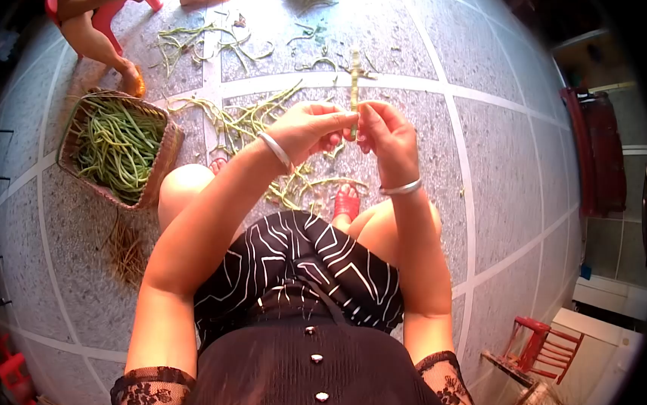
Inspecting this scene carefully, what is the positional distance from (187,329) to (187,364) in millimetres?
45

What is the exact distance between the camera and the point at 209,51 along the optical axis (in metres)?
0.663

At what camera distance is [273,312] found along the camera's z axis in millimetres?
326

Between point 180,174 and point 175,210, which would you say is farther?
point 180,174

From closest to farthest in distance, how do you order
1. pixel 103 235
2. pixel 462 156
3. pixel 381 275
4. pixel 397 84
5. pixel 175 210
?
pixel 175 210
pixel 381 275
pixel 103 235
pixel 397 84
pixel 462 156

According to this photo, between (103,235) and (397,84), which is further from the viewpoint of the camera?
(397,84)

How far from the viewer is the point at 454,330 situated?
3.106ft

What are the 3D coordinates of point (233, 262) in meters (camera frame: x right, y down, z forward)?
(-0.131, 0.087, 0.315)

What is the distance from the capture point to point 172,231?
0.209 m

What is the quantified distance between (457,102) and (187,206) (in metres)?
1.193

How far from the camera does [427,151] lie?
0.876 meters

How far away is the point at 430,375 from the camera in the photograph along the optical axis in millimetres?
192

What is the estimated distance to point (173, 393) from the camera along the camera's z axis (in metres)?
0.114

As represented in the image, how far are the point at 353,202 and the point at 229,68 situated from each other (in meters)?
0.653

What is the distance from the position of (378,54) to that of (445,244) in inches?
33.75

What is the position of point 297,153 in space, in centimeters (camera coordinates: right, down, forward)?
(-2.8, -5.3, 24.9)

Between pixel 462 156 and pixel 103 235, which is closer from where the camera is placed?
pixel 103 235

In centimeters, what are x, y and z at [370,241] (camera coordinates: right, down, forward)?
(7.6, 6.2, 36.8)

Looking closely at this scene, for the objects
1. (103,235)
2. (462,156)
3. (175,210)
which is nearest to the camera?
(175,210)

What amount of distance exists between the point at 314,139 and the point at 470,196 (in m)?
0.992

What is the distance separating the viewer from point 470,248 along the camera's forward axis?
3.103 feet

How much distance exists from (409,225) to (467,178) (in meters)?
0.886

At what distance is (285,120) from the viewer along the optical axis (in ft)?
0.785
